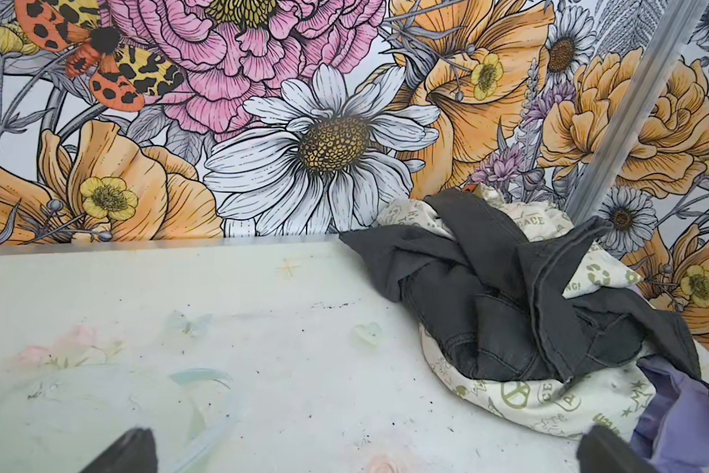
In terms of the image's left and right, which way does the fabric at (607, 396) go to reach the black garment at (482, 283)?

left

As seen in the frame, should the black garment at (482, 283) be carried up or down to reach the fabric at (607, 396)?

down

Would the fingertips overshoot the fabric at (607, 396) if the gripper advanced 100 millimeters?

no

